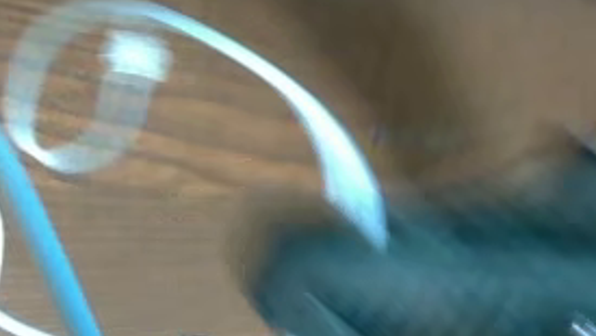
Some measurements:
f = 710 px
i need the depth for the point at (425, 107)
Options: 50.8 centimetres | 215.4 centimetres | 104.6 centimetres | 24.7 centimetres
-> 50.8 centimetres
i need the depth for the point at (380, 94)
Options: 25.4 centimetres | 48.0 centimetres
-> 48.0 centimetres
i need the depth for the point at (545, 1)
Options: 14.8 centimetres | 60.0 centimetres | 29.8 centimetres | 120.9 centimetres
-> 60.0 centimetres
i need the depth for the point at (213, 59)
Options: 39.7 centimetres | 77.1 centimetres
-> 39.7 centimetres
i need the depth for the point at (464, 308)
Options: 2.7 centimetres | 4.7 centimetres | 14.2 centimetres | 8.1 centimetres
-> 14.2 centimetres
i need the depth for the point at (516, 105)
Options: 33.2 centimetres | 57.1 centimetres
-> 57.1 centimetres
